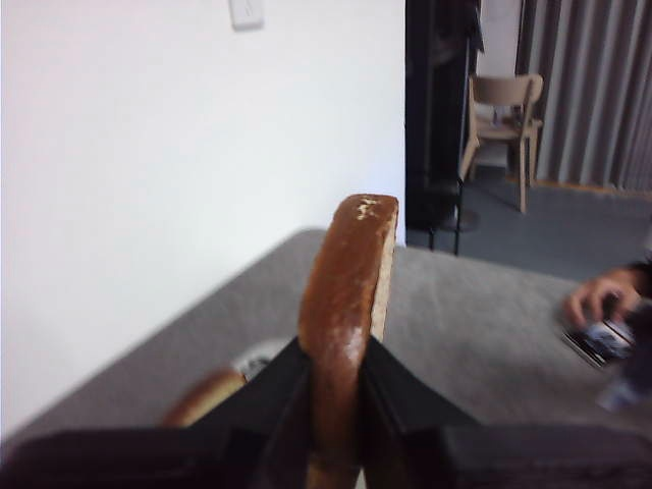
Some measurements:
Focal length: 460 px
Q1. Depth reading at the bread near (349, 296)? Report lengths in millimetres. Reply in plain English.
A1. The camera sees the bread near (349, 296) at a depth of 104 millimetres.

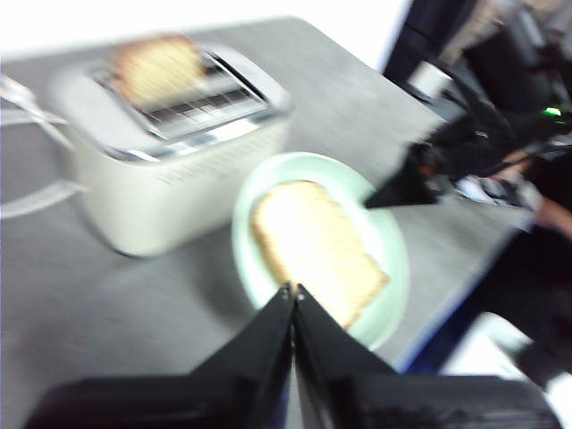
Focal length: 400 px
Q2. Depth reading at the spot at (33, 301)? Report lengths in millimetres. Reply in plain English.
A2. The camera sees the spot at (33, 301) at a depth of 452 millimetres.

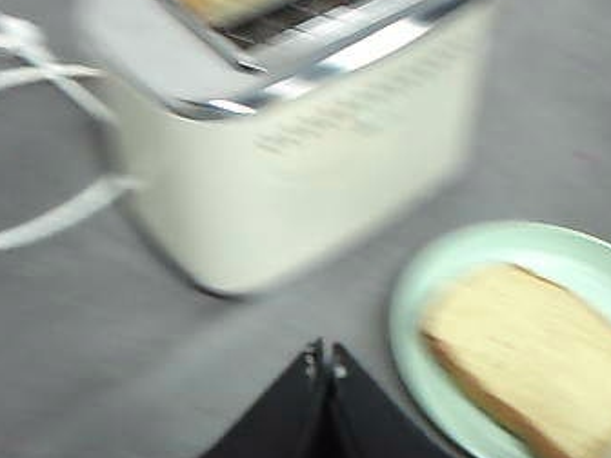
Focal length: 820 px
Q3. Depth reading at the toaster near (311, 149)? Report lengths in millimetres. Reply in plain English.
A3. The camera sees the toaster near (311, 149) at a depth of 489 millimetres.

